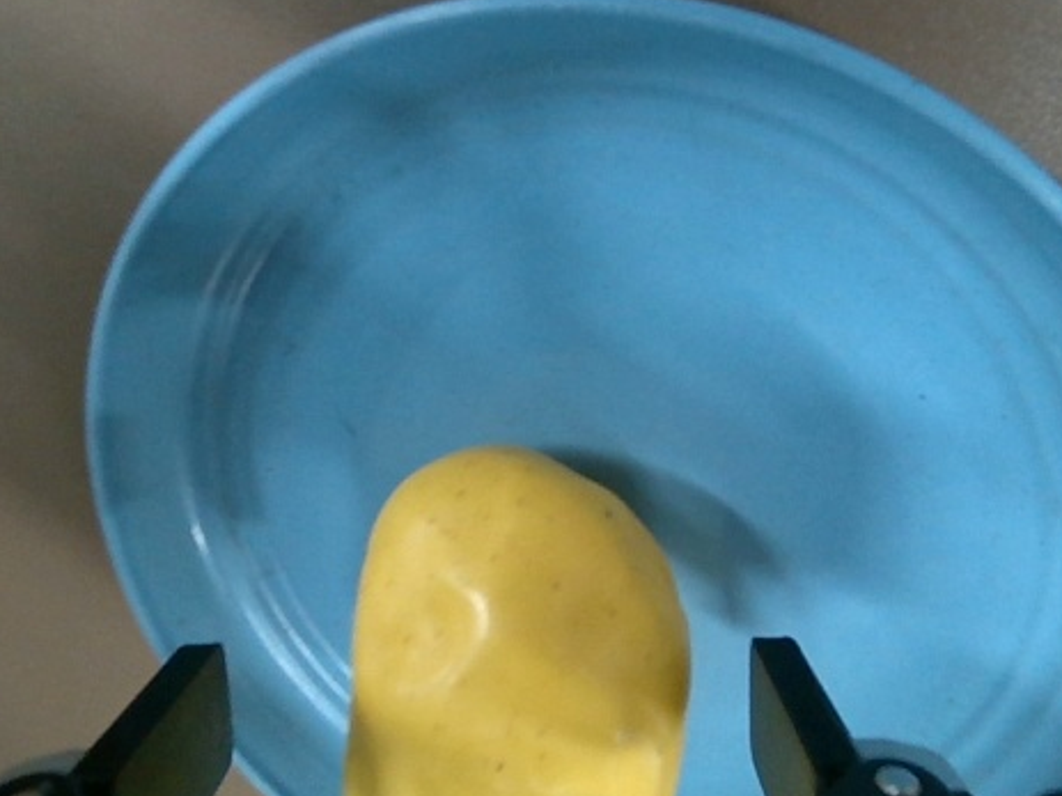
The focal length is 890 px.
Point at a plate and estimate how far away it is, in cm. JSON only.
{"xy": [842, 361], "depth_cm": 14.8}
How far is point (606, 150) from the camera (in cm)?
14.5
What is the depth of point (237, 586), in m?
0.198
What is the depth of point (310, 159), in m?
0.153
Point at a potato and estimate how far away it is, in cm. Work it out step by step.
Pixel: (524, 666)
Edge pixels: (352, 666), (689, 666)
Span in the image = 689 − 352 = 337 px
Real span ≈ 5.6 cm
Depth = focal length × real span ÷ span in the image = 890 × 5.6 ÷ 337 = 14.8 cm
